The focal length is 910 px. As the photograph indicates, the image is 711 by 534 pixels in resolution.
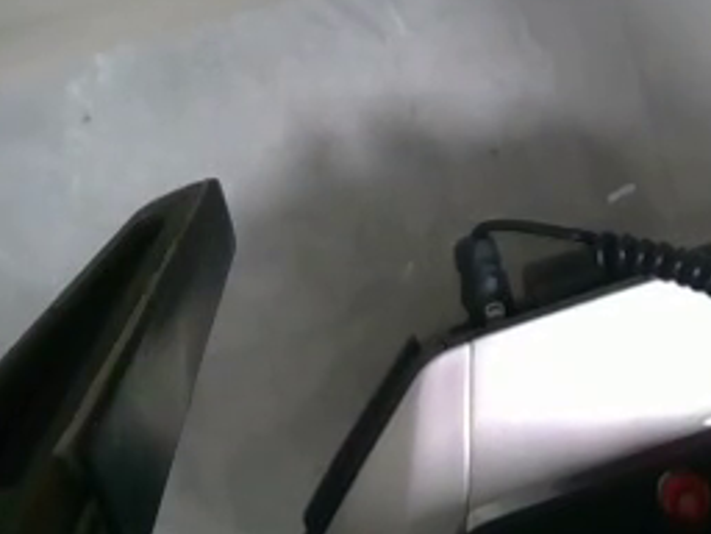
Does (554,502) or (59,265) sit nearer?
(554,502)

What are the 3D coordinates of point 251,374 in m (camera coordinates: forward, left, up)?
(0.734, 0.077, -0.084)

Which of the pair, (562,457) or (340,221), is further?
(340,221)

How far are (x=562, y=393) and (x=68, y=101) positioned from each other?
0.428m

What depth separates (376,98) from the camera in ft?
2.309

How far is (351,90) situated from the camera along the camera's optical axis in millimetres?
702

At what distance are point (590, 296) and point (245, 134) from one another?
0.331m

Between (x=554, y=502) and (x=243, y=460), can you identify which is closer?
(x=554, y=502)

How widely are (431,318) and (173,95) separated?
0.258 m

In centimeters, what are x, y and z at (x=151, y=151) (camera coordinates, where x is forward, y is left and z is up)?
(70.4, 14.7, 8.6)

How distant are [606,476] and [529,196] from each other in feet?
0.965

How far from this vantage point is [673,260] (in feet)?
1.504

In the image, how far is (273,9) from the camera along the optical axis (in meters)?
0.691

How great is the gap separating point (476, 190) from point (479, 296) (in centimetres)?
23.3

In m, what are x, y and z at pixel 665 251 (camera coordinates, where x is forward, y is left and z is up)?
(0.461, -0.164, 0.008)

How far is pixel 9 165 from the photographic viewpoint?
2.301 feet

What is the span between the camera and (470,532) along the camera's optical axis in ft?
1.585

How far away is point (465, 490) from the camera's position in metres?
0.478

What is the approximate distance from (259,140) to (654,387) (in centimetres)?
36.6

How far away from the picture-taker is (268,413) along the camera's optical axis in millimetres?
742

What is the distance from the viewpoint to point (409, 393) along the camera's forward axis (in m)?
0.479
